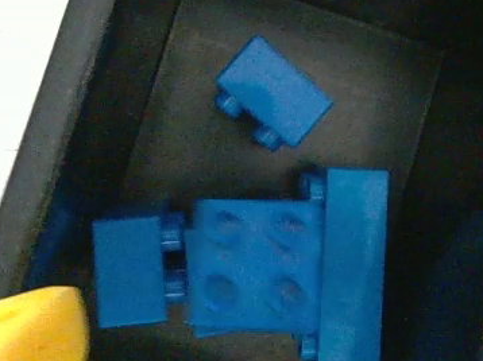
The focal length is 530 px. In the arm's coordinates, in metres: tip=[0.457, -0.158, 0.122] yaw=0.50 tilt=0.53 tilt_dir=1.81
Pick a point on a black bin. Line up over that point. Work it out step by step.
Black bin: pixel (101, 33)
Going straight down, the gripper lands at: (253, 247)
Offset right in the picture ≈ -0.036 m
Offset up in the picture ≈ 0.054 m
Picture right, in the arm's axes = (cos(yaw), sin(yaw)) = (cos(0.50), sin(0.50)) = (0.878, 0.479)
Picture up, in the arm's axes = (-sin(yaw), cos(yaw)) = (-0.479, 0.878)
Move = offset right × picture right + offset up × picture up = -0.036 × (0.878, 0.479) + 0.054 × (-0.479, 0.878) = (-0.057, 0.030) m
New position = tip + move = (0.457, -0.158) + (-0.057, 0.030) = (0.400, -0.128) m
Length of the move = √((-0.057)² + 0.030²) = 0.064 m
Lined up before moving (within 0.02 m)? 0.064 ≥ 0.02, so no
